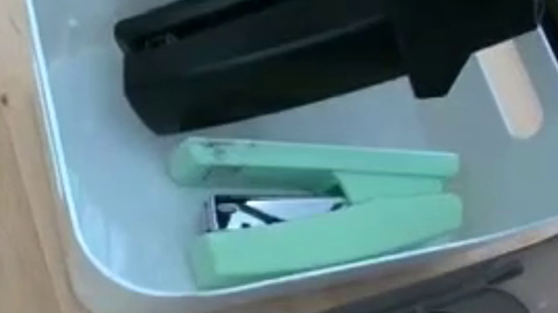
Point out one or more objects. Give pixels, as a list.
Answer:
- white bin (59,154)

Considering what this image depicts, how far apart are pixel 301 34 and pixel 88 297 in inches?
4.65

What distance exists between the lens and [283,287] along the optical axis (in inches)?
9.12

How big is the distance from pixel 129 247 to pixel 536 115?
0.570ft

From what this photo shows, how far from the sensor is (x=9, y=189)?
0.254m

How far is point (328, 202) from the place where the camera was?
26.6 cm

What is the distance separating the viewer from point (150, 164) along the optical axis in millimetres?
277

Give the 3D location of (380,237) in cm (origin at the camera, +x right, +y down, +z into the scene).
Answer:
(3.9, 3.2, 26.3)

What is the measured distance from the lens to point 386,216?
26.8 cm

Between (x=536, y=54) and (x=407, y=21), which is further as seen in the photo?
(x=536, y=54)

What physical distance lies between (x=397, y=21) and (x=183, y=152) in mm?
89

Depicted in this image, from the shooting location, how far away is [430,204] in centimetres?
27.8

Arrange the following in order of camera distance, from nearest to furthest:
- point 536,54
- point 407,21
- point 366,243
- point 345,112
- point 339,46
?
point 407,21 → point 339,46 → point 366,243 → point 536,54 → point 345,112

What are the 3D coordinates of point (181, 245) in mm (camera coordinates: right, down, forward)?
(-39, 36, 264)

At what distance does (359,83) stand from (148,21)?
8.2 centimetres

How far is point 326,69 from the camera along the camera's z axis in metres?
0.246

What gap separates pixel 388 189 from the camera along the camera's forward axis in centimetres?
27.6

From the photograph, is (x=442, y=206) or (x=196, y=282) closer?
(x=196, y=282)
